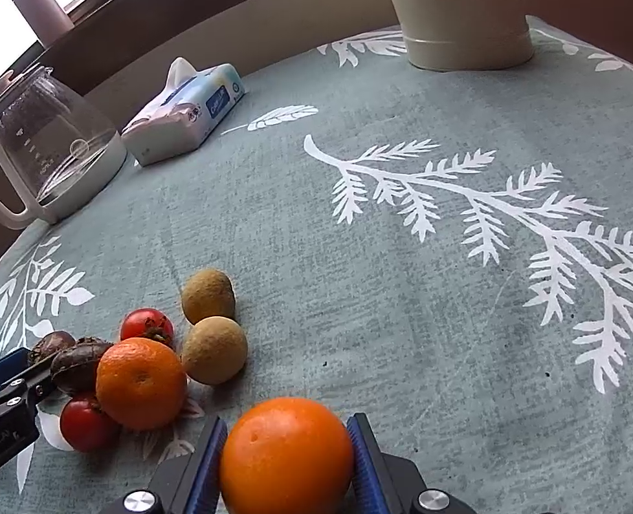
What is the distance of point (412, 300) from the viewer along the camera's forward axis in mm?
153

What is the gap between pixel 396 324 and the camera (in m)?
0.147

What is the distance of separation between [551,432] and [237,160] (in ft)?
0.884

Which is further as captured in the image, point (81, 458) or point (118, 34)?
point (118, 34)

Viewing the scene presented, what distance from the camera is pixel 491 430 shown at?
10.7 centimetres

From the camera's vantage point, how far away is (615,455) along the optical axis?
0.271 feet

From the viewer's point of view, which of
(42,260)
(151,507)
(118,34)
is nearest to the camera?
(151,507)

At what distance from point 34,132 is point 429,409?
1.682 ft

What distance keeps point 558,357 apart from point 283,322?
0.368 ft

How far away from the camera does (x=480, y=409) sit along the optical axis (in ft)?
0.370

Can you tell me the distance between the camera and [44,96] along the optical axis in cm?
37.4

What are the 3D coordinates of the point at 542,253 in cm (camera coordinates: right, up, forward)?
(9.3, 0.5, 14.6)

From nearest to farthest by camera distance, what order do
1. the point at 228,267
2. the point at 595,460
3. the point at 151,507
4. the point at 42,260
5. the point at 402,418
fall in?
1. the point at 151,507
2. the point at 595,460
3. the point at 402,418
4. the point at 228,267
5. the point at 42,260

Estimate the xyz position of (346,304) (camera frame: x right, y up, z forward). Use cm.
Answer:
(1.3, -2.0, 16.4)

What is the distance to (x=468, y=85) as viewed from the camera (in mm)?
273

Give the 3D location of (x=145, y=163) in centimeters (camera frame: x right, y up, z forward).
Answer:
(-18.4, 10.9, 40.3)

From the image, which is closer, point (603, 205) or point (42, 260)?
point (603, 205)

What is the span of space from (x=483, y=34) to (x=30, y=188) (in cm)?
52.7

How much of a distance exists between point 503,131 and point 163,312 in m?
0.227

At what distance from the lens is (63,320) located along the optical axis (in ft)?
0.821

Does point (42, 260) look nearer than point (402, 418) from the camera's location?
No

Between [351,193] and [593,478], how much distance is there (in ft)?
0.579

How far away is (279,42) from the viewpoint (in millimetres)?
538
